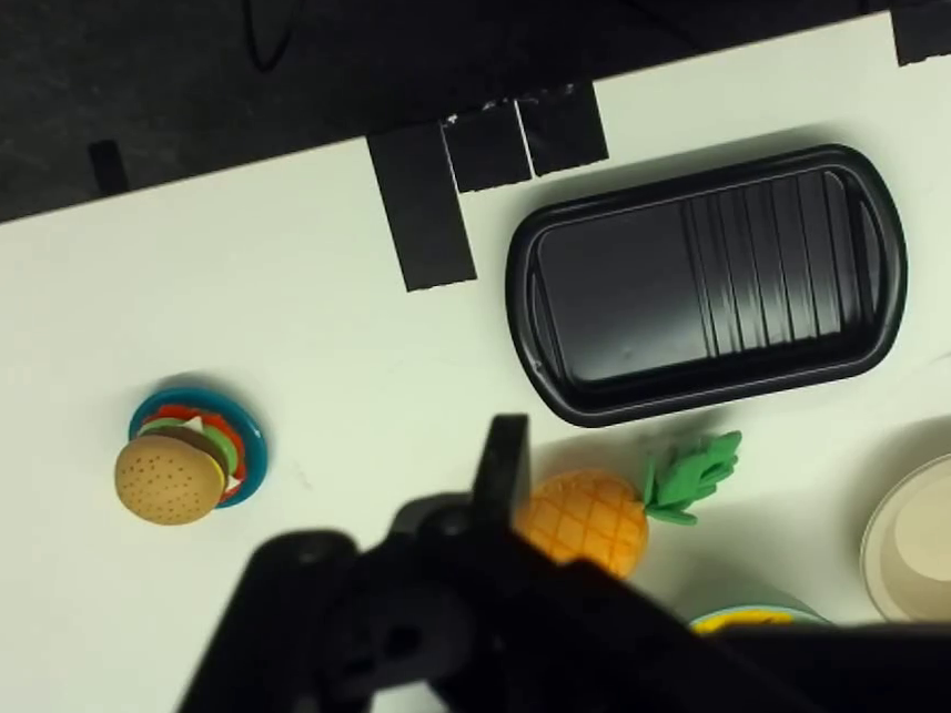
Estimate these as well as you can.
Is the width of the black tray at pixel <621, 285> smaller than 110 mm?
no
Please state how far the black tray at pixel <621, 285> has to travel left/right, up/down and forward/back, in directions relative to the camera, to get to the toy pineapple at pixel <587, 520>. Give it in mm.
left by 23 / down by 156 / back by 17
